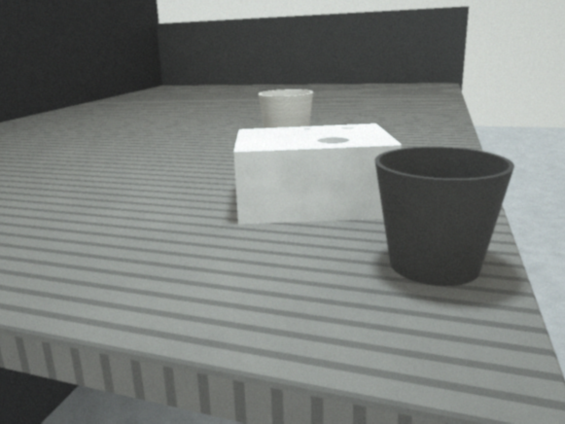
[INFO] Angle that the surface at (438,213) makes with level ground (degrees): 80°
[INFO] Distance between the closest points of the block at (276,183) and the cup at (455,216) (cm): 5.1 cm
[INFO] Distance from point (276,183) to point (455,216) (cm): 17.1 cm
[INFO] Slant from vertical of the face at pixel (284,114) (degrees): 7°
